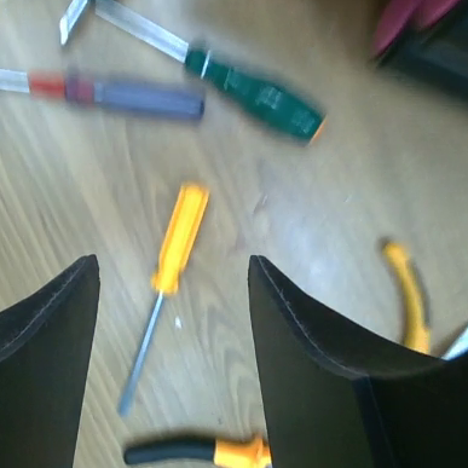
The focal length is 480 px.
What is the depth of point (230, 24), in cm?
28.3
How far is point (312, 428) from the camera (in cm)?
7.2
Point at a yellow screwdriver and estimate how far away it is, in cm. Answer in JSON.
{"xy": [192, 198], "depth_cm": 28.2}
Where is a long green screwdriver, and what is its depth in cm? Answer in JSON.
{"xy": [265, 98], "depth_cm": 26.6}
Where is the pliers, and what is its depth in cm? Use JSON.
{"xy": [249, 458], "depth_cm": 30.1}
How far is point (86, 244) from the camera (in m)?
0.301
